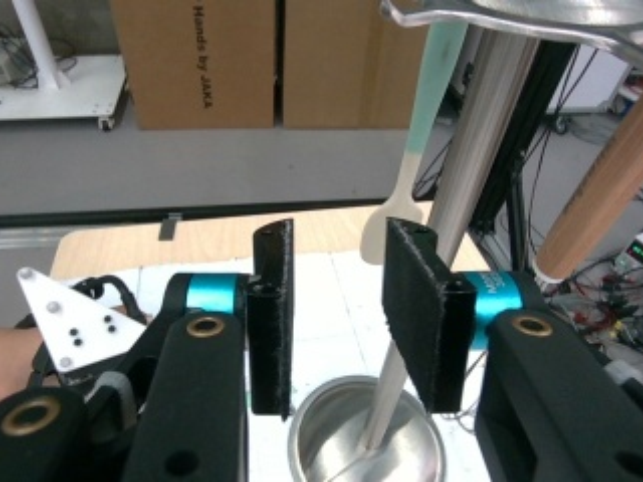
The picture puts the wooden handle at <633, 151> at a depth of 167 mm.
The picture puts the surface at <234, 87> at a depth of 1855 mm.
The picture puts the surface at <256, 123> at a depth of 1985 mm.
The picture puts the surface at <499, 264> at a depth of 1487 mm.
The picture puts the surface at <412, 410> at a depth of 441 mm.
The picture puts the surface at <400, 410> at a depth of 439 mm.
